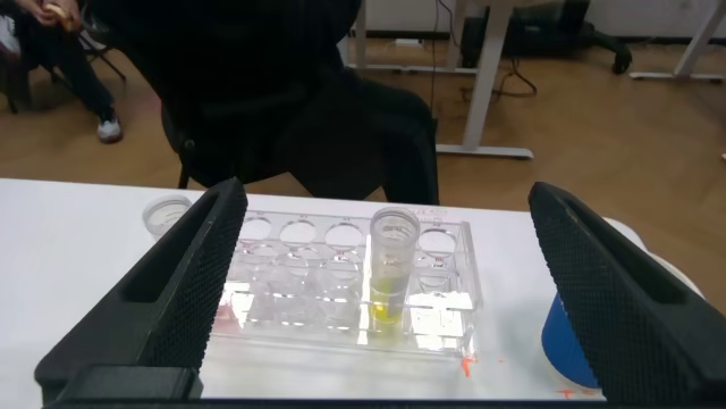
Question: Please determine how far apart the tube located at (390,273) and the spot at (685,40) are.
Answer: 12.1 feet

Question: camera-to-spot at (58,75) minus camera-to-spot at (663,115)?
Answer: 1.4 feet

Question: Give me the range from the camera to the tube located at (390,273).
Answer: 0.8 feet

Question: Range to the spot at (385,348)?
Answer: 1.0 feet

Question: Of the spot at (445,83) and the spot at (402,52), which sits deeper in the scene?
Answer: the spot at (402,52)

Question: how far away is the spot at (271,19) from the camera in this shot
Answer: 2.1 feet

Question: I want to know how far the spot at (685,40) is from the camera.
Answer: 8.9 feet

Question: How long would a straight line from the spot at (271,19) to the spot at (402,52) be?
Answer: 7.4 feet

